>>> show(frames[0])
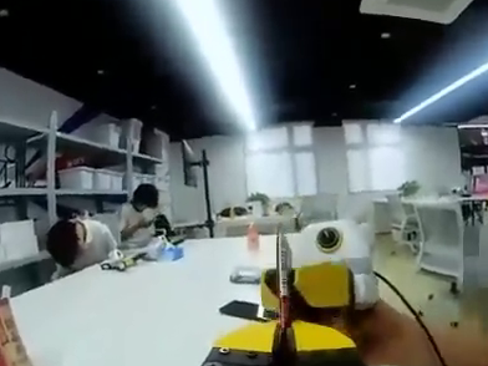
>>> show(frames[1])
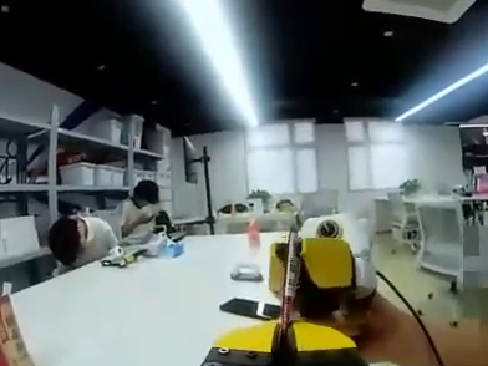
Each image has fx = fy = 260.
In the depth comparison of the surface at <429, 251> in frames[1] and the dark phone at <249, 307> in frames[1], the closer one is the dark phone at <249, 307> in frames[1].
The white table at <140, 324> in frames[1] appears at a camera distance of 0.56 m.
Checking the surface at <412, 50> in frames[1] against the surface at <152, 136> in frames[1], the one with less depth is the surface at <412, 50> in frames[1].
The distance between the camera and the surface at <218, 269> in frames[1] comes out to 1.04 m.
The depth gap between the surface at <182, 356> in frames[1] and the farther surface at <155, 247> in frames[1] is 0.89 m.
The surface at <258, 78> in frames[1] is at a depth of 3.55 m.
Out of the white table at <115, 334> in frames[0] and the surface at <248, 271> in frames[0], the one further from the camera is the surface at <248, 271> in frames[0].
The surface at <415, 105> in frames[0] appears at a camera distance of 3.98 m.
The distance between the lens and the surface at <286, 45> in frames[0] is 2.62 m.
